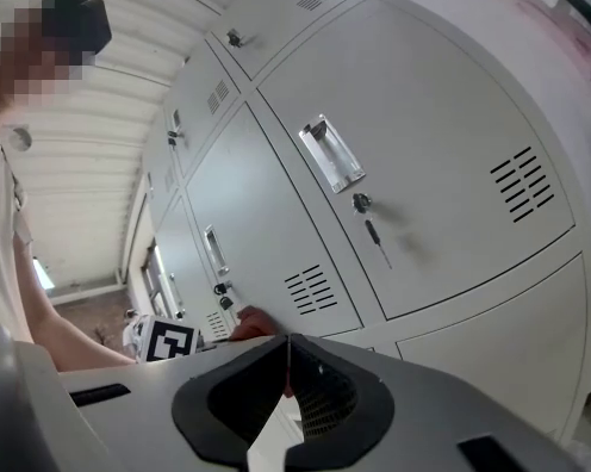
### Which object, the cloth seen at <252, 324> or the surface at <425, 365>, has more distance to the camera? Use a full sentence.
In this photo, of the cloth seen at <252, 324> and the surface at <425, 365>, the more distant one is the cloth seen at <252, 324>.

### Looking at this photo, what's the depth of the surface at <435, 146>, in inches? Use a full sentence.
Measured from the camera, the surface at <435, 146> is 6 in away.

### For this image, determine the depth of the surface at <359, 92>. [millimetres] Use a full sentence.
The distance between the lens and the surface at <359, 92> is 189 mm.

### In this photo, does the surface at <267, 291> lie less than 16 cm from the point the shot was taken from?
nope

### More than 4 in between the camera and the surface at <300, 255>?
yep

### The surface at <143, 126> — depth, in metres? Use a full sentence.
From where the picture was taken, the surface at <143, 126> is about 1.25 m away.

